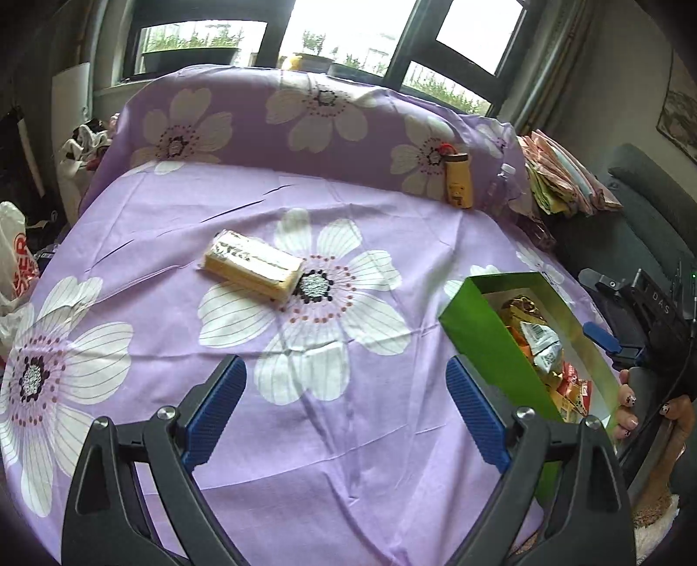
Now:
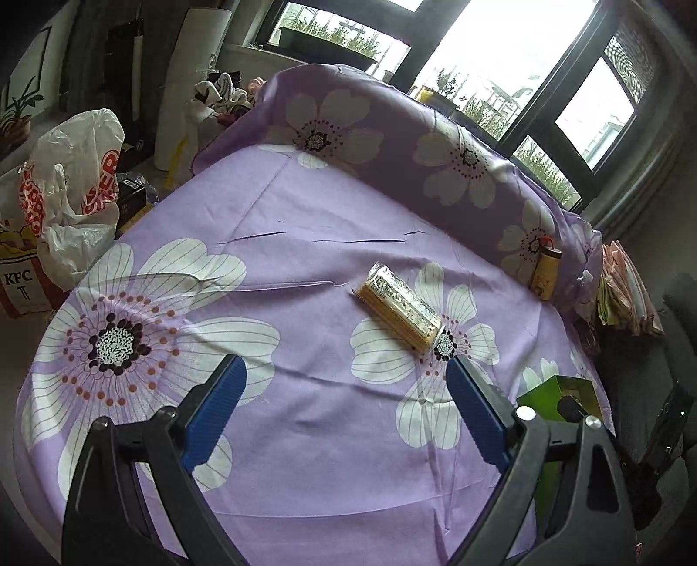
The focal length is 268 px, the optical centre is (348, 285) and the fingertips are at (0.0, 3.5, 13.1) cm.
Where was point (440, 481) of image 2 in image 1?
[331, 440]
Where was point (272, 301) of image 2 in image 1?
[126, 300]
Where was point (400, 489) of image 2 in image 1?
[275, 455]
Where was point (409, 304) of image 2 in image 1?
[255, 258]
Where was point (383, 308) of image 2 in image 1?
[227, 270]
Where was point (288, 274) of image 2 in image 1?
[135, 272]
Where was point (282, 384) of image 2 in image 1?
[137, 370]
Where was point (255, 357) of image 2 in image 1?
[115, 352]
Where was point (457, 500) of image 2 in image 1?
[365, 459]
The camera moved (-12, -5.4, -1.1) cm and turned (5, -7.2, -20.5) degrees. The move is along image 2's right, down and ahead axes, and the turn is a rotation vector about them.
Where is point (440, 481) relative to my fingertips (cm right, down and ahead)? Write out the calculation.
In image 1: (331, 440)
Lens distortion: too large to triangulate
Estimated depth ≈ 18.7 cm
Right of the camera ≈ 8.5 cm
Down from the camera ≈ 18.1 cm
Offset = (right, down, depth) - fingertips = (8.5, 18.1, 18.7) - (0.0, 3.5, 13.1) = (8.5, 14.6, 5.6) cm
Would the fingertips close on that exact spot? no
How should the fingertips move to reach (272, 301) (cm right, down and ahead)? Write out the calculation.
In image 1: (126, 300)
Lens distortion: too large to triangulate
Estimated depth ≈ 22.9 cm
Right of the camera ≈ -6.7 cm
Down from the camera ≈ 1.4 cm
Offset = (right, down, depth) - fingertips = (-6.7, 1.4, 22.9) - (0.0, 3.5, 13.1) = (-6.7, -2.1, 9.8) cm
Would the fingertips close on that exact spot? no
